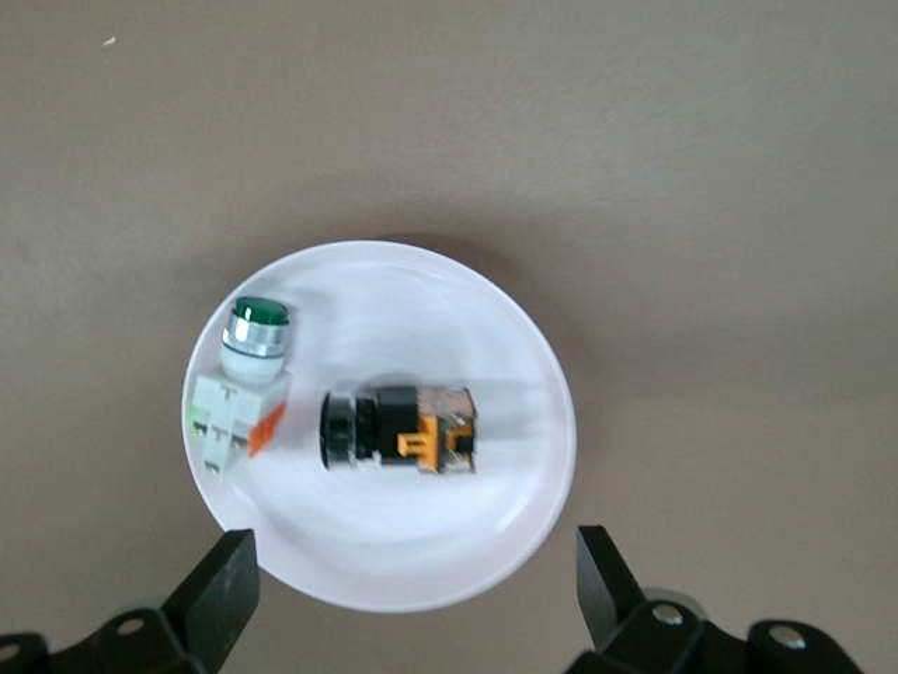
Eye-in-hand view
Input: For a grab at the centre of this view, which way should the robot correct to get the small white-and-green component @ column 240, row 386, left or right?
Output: left
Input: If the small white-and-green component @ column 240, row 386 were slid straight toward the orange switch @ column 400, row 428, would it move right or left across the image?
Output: right
